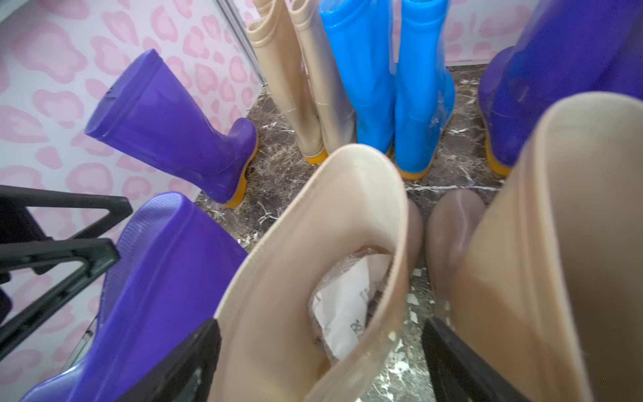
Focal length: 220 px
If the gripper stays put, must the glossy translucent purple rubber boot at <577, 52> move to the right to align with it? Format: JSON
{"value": false}
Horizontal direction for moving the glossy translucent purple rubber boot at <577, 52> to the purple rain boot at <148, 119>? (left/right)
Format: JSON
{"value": "left"}
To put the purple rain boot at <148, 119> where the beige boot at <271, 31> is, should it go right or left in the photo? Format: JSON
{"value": "right"}
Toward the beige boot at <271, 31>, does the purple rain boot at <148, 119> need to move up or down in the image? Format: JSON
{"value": "up"}
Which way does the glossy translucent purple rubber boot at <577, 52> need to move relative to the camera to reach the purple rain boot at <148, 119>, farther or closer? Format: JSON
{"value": "farther"}
